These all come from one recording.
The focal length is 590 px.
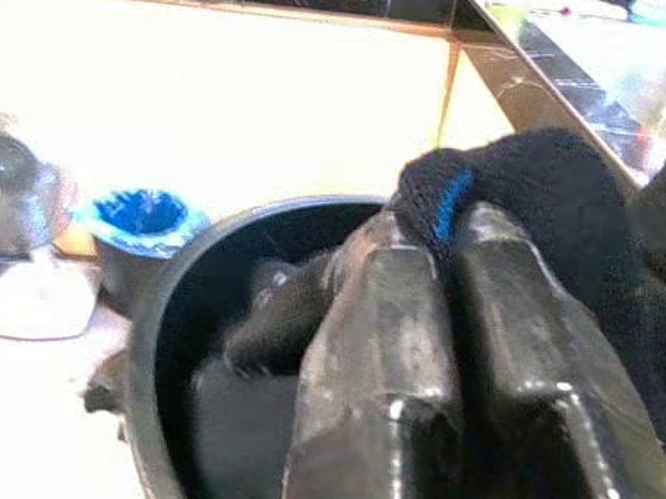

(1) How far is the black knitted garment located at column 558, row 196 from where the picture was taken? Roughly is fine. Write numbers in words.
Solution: ten centimetres
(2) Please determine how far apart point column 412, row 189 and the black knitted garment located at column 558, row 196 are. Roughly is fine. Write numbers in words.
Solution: three centimetres
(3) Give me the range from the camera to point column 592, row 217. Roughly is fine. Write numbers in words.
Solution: ten centimetres
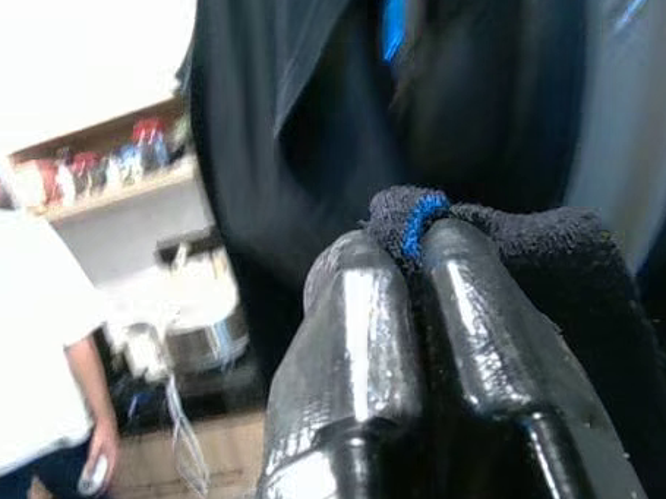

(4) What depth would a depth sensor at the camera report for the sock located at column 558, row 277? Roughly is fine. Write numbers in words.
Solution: ten centimetres
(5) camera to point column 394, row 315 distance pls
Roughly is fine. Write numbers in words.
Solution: seven centimetres
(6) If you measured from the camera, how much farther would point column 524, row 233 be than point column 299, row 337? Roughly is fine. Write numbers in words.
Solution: three centimetres
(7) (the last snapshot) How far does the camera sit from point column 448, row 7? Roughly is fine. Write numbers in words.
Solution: twenty-one centimetres
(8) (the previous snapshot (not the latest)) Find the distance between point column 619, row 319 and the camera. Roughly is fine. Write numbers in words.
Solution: ten centimetres
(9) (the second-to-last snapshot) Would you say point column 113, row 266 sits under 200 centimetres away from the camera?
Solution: yes
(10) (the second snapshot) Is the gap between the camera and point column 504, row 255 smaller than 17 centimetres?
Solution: yes
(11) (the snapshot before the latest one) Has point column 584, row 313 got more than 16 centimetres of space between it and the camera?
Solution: no
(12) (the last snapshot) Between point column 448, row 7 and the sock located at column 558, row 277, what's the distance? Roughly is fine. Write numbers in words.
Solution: fourteen centimetres
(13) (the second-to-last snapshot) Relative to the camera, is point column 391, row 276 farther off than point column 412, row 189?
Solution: no
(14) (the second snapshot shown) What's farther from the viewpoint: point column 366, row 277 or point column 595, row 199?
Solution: point column 595, row 199
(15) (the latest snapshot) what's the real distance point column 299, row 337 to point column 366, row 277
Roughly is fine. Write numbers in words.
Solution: one centimetre
